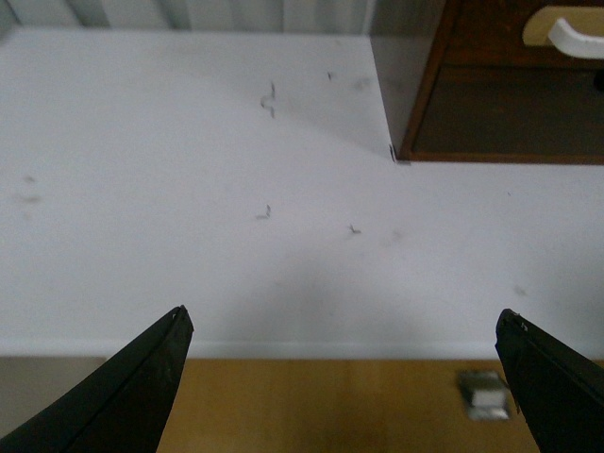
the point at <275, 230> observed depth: 36.7 centimetres.
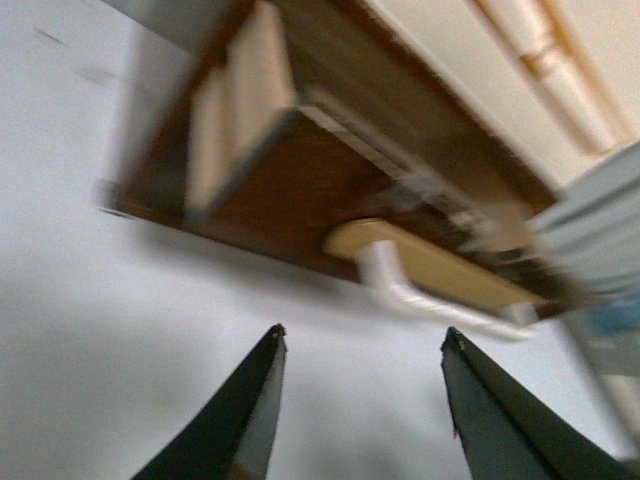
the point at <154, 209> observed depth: 28.8 centimetres.
